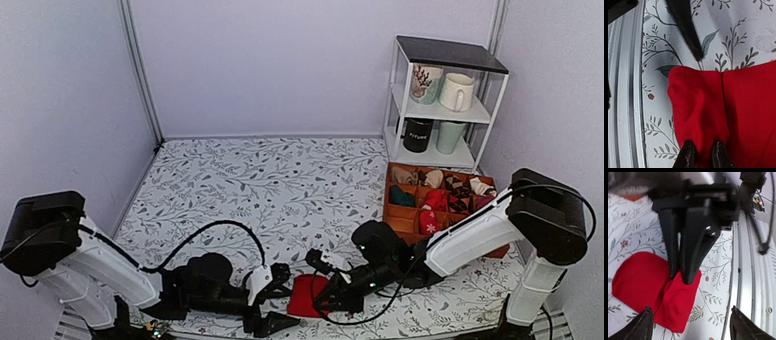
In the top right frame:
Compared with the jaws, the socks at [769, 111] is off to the right.
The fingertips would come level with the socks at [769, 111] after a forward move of 0.015 meters.
